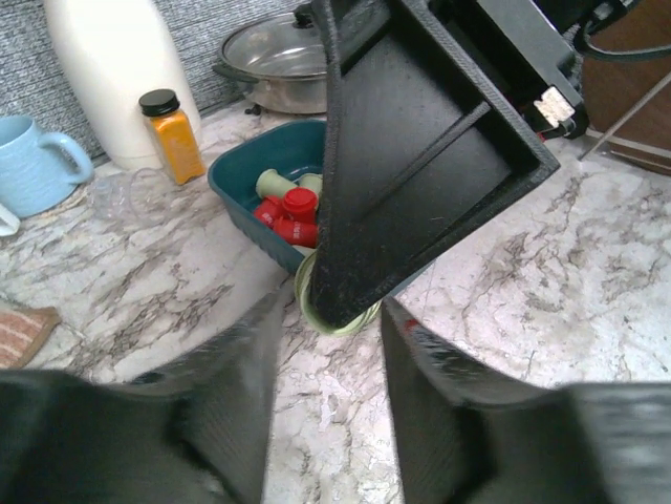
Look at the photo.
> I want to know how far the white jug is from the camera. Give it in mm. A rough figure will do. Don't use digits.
four hundred fifty-five millimetres
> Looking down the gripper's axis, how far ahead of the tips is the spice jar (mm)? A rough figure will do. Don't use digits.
three hundred twenty-eight millimetres
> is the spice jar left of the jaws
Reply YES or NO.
YES
